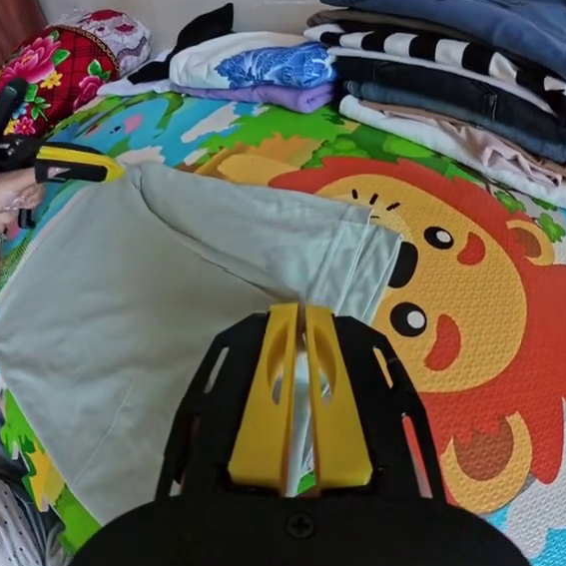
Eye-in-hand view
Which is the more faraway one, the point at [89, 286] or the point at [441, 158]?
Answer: the point at [441, 158]
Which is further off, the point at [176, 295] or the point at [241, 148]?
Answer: the point at [241, 148]
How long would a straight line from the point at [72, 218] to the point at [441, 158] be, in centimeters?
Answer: 66.7 centimetres
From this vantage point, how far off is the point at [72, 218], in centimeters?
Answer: 42.8 centimetres
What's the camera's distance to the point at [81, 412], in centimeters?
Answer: 24.2 centimetres
